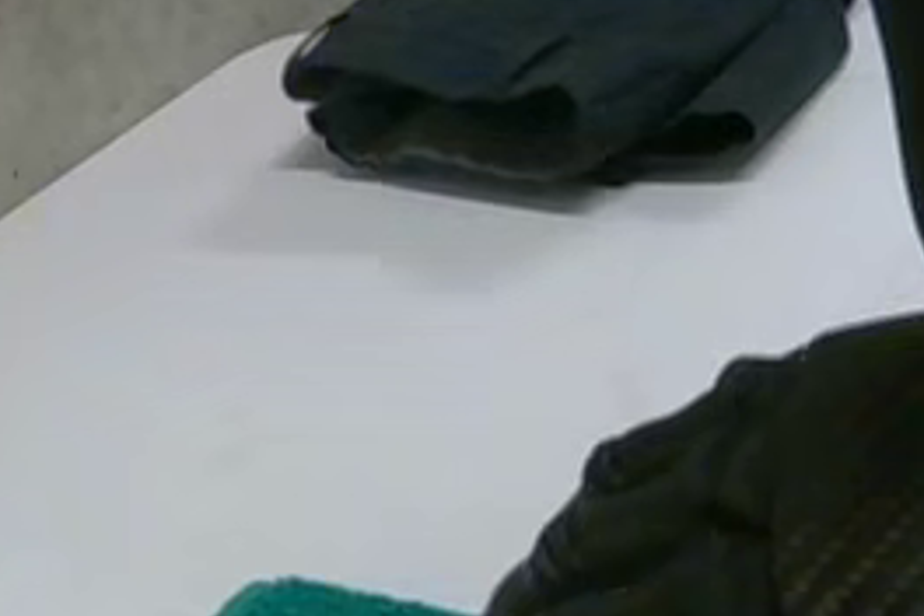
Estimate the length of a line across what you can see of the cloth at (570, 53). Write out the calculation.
True size ≈ 26.5 cm
Opposite edges: (287, 74), (846, 34)
Size in the image = sqrt((846 - 287)^2 + (74 - 34)^2) = 560 px
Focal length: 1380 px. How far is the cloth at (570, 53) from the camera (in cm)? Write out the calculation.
Depth = focal length * true size / size in the image = 1380 * 26.5 / 560 = 65.3 cm
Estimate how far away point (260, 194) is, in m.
0.746
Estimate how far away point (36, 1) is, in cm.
88.7
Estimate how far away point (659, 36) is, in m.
0.600
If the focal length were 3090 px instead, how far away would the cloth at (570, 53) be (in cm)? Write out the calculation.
Depth = focal length * true size / size in the image = 3090 * 26.5 / 560 = 146.2 cm
